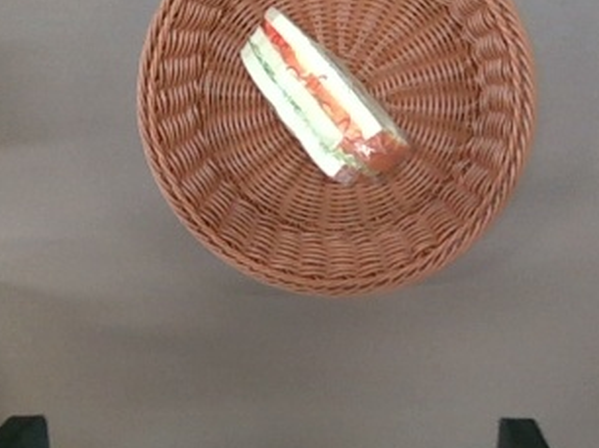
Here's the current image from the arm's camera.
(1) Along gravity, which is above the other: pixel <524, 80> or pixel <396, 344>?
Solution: pixel <524, 80>
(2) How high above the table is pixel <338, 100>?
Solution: 109 mm
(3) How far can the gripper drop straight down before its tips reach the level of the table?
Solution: 466 mm
